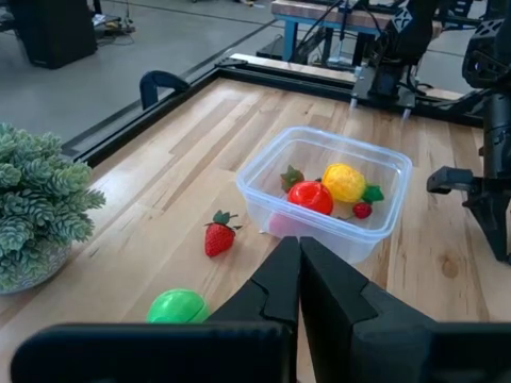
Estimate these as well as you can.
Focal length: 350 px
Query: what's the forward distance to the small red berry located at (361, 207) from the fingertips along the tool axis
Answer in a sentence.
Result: The axial distance from the jaws to the small red berry located at (361, 207) is 29.7 centimetres.
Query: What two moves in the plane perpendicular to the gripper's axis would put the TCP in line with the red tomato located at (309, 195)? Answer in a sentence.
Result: To center the red tomato located at (309, 195) on the tool axis, the gripper moves 3.0 centimetres to the right and 7.8 centimetres down.
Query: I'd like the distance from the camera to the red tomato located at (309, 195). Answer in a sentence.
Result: The z-distance from the camera to the red tomato located at (309, 195) is 39.1 centimetres.
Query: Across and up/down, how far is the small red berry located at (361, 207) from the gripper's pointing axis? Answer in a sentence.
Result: To center the small red berry located at (361, 207) on the tool axis, the gripper moves 9.7 centimetres to the right and 10.4 centimetres down.
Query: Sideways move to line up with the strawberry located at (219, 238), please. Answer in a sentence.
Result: Seen from the wrist camera, the strawberry located at (219, 238) is offset from the fingertips by 6.7 centimetres to the left.
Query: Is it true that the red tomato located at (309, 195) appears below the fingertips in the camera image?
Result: No.
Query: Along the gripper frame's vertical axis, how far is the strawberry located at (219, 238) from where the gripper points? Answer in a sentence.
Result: In the end effector's frame, the vertical correction needed to align with the strawberry located at (219, 238) is 11.3 centimetres down.
